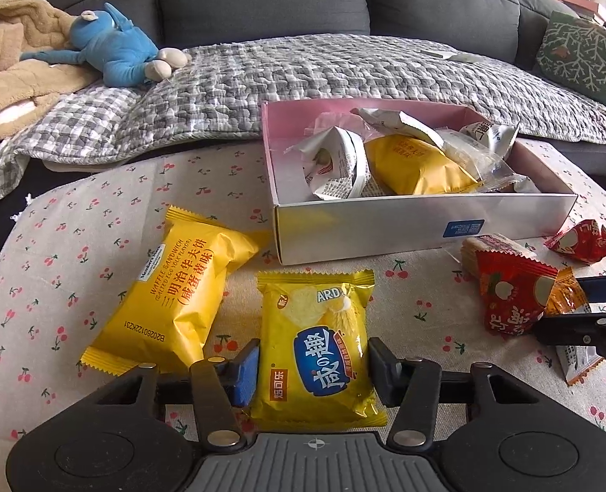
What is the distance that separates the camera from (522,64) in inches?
31.67

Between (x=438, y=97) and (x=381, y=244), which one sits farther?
(x=438, y=97)

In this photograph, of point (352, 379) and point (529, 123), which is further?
point (529, 123)

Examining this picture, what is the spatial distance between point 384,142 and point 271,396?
0.22 meters

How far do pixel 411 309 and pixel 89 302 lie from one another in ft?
0.71

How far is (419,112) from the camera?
337mm

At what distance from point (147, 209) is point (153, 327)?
162 millimetres

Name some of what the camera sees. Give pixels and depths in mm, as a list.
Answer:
- waffle pack (176, 290): 143 mm
- yellow pack (317, 350): 128 mm
- box (402, 230): 194 mm
- counter (83, 213): 261 mm

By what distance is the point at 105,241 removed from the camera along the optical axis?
0.23 m

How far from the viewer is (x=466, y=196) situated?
7.13 inches

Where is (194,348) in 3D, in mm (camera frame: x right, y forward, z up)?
(-52, 138, -47)

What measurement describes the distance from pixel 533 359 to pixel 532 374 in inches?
0.41

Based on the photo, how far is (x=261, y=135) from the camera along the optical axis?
0.34 m

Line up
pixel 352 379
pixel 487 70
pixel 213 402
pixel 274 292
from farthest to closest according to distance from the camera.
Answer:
1. pixel 487 70
2. pixel 274 292
3. pixel 352 379
4. pixel 213 402

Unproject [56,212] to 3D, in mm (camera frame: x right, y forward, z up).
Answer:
(-266, 266, 42)

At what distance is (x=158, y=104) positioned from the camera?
34.7cm

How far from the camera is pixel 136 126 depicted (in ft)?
1.10

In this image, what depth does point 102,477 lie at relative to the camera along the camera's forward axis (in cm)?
3.9
